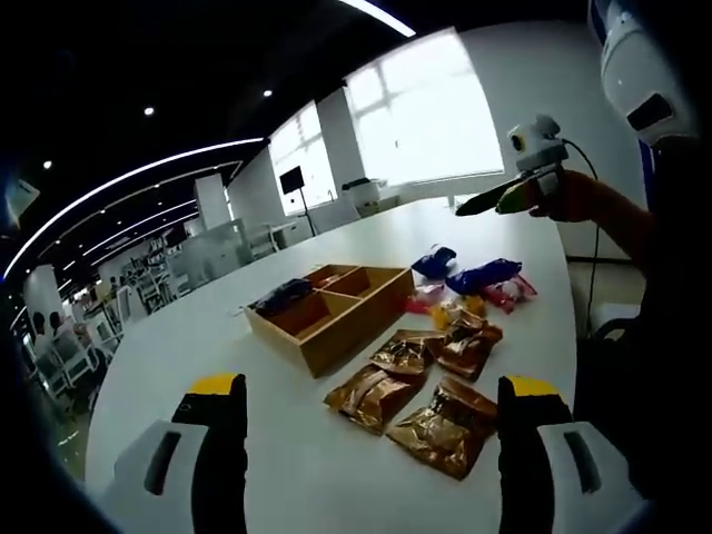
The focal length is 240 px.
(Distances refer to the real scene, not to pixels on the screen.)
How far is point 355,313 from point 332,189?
3.438 meters

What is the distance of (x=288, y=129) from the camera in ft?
11.359

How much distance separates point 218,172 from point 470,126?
541.2 cm

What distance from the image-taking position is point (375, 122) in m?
2.498

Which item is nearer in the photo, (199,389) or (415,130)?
(199,389)

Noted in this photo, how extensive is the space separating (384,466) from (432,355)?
0.122 meters

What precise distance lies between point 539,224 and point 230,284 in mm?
1056

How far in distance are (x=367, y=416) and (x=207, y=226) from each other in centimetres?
564.8

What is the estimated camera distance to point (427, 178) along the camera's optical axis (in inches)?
95.97

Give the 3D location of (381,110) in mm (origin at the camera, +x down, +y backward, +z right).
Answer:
(-1957, -2375, 150)

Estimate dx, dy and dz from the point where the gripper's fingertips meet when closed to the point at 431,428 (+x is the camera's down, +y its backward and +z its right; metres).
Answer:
(0.060, -0.008, 0.046)

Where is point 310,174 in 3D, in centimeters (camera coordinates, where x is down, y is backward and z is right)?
(-160.0, -356.5, -96.1)

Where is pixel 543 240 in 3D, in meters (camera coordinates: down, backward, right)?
(-0.070, -0.433, 0.410)

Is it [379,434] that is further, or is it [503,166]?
[503,166]

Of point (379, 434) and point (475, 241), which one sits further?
point (475, 241)

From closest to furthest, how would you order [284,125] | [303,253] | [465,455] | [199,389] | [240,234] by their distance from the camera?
[199,389] → [465,455] → [303,253] → [240,234] → [284,125]

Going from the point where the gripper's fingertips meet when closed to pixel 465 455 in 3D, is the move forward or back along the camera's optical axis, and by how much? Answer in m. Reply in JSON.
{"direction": "back", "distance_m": 0.018}

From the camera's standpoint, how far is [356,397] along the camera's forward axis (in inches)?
6.95

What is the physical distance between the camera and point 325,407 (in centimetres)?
18.8

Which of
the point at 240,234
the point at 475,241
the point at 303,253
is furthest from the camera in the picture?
the point at 240,234

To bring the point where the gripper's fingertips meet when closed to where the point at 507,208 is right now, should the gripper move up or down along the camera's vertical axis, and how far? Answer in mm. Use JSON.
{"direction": "up", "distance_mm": 110}

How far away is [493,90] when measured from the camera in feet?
4.929

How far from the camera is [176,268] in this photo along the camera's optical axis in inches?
81.71

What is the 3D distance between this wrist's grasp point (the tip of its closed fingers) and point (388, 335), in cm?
15.9

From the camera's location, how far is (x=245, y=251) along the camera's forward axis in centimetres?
122.5

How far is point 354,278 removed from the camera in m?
0.397

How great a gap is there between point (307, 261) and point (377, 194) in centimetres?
188.0
